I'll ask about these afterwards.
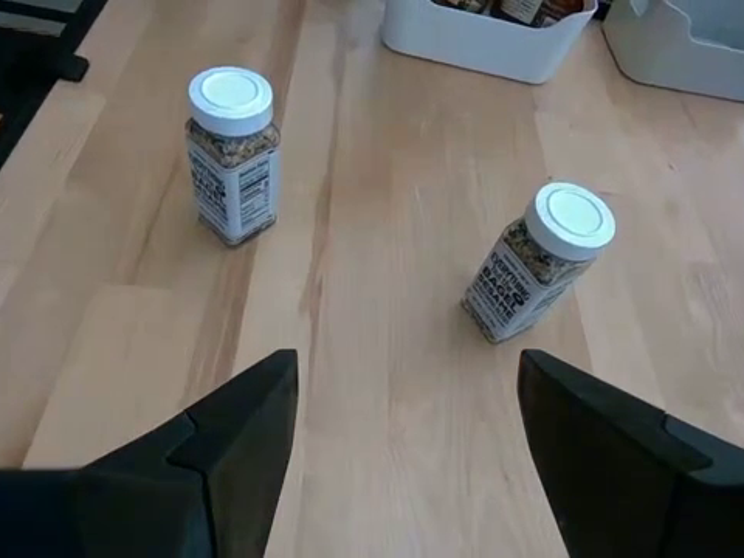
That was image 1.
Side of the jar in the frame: right.
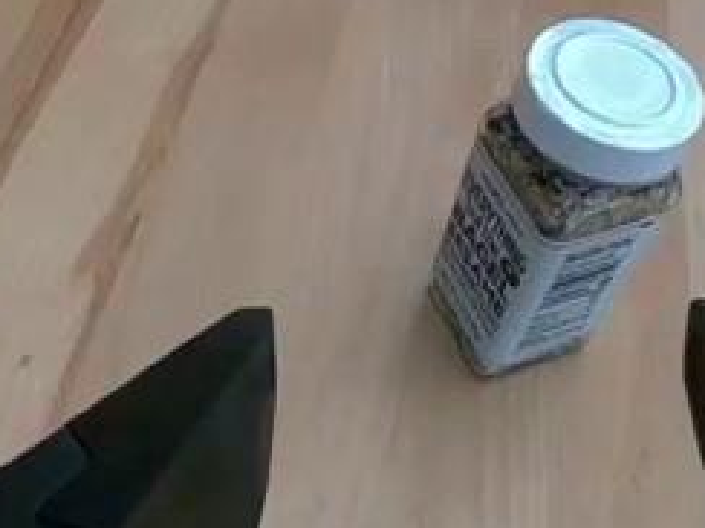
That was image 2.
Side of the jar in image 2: right.
